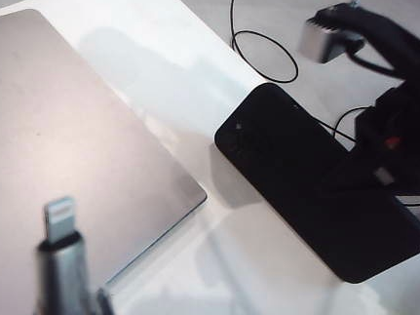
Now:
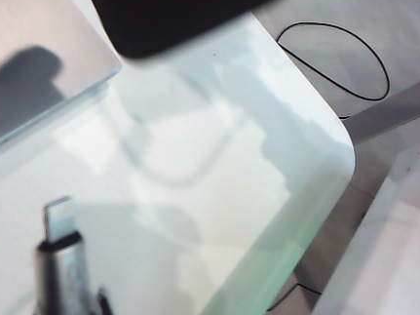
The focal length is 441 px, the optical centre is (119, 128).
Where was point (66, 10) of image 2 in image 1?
[155, 150]
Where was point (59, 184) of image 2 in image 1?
out of view
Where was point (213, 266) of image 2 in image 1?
out of view
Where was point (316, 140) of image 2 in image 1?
hidden
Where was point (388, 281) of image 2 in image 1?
out of view
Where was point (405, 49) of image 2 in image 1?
out of view
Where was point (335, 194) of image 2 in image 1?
out of view
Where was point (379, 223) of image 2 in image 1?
out of view
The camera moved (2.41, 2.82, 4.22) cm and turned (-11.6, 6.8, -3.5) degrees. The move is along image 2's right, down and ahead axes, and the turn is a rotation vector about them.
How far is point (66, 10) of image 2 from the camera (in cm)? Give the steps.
Match in image 1: (155, 150)
Lens distortion: small
With the camera's turn undone = (155, 150) rotated by (11.6, -6.8, 3.5) degrees = (104, 61)
Disparity in y = 61 − 10 = 51 px
Pixels from centre = 61 − 128 = -67 px
Depth = (focal length × move down − pixels from centre × move ahead) ÷ disparity = (441 × 2.82 − (-67) × 4.22) ÷ 51 = (1243.62 − (-282.74)) ÷ 51 = 1526.36 ÷ 51 = 29.9 cm
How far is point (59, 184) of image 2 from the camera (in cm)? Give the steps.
Match in image 1: out of view, so can't triangulate
Depth ≈ 26.8 cm
